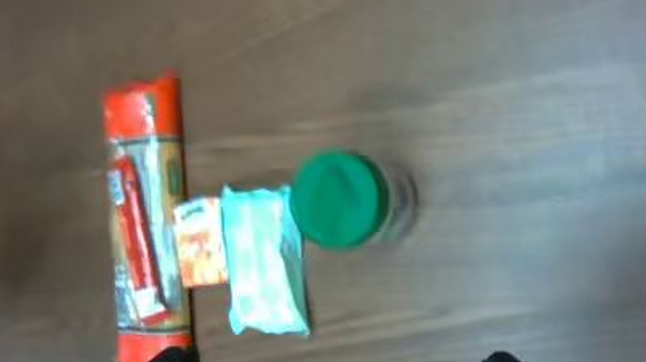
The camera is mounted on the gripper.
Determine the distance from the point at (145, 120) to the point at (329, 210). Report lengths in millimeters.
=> A straight line from the point at (145, 120) to the point at (329, 210) would be 241 millimeters long.
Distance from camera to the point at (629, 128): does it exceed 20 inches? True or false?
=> False.
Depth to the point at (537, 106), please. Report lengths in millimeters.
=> The distance from the camera to the point at (537, 106) is 368 millimeters.
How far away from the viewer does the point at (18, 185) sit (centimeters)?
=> The z-distance from the camera to the point at (18, 185) is 63.5 centimeters.
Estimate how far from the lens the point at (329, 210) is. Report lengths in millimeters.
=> The z-distance from the camera to the point at (329, 210) is 349 millimeters.
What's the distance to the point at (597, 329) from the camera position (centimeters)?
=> From where the picture was taken, the point at (597, 329) is about 34.4 centimeters away.
